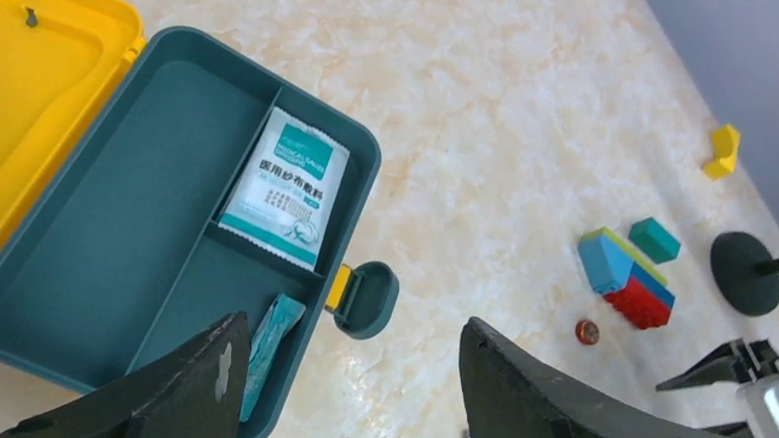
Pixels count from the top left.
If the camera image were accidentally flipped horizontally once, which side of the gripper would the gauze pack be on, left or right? Right
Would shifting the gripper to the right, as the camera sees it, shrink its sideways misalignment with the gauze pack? No
